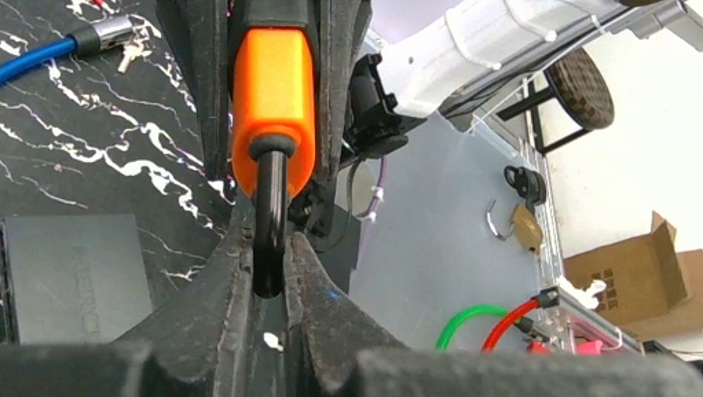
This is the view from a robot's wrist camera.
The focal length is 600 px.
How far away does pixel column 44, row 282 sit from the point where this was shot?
38.1 centimeters
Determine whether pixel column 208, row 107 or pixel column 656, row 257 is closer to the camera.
pixel column 208, row 107
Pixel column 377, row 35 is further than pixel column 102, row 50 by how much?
38.3 centimeters
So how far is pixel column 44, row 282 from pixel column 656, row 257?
226.6 centimeters
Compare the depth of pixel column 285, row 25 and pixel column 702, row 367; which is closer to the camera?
pixel column 285, row 25
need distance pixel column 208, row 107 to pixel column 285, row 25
3.1 centimeters
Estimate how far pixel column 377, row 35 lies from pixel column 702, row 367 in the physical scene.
75.3 centimeters
